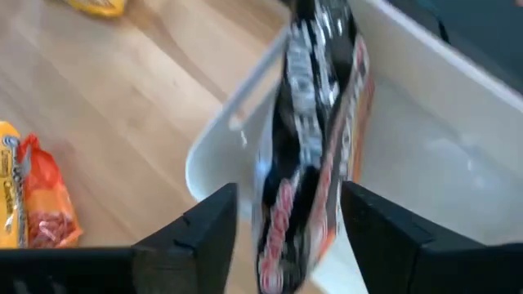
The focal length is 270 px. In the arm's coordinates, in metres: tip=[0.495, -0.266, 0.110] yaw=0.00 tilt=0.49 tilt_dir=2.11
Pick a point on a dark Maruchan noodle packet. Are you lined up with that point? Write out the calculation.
Dark Maruchan noodle packet: at (315, 139)
Going straight down, the gripper lands at: (292, 192)
Gap right in the image ≈ 0.010 m
Gap up in the image ≈ 0.022 m
Image right, in the arm's axes = (cos(yaw), sin(yaw)) = (cos(0.00), sin(0.00)) = (1.000, 0.000)
Image up, in the arm's axes = (-sin(yaw), cos(yaw)) = (0.000, 1.000)
Move = gap right · image right + gap up · image up = 0.010 · (1.000, 0.000) + 0.022 · (0.000, 1.000) = (0.010, 0.022) m
Target = tip + move = (0.495, -0.266) + (0.010, 0.022) = (0.505, -0.244) m
Distance to move = √(0.010² + 0.022²) = 0.024 m
Lined up (within 0.02 m)? 0.024 ≥ 0.02, so no
